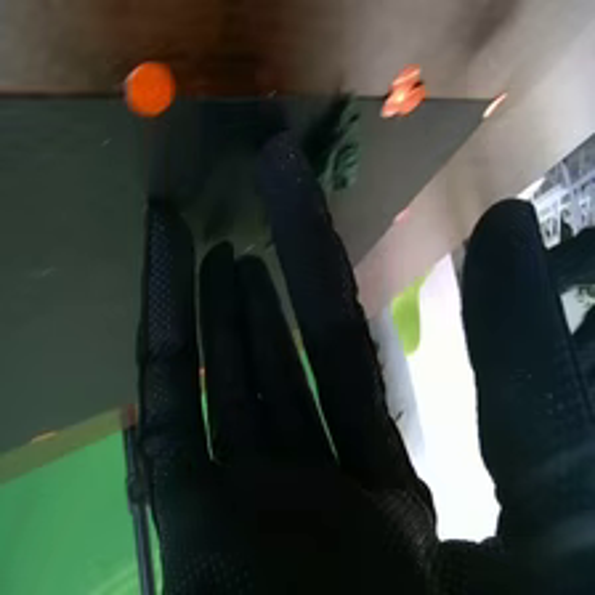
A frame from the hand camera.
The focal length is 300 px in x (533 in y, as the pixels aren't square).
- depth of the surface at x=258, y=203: 158mm.
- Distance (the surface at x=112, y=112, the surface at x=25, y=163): 28mm.
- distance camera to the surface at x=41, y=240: 116mm.
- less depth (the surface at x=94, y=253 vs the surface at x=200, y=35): The surface at x=200, y=35.
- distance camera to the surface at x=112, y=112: 92mm.
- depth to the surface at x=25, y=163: 92mm.
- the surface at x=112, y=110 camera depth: 92mm.
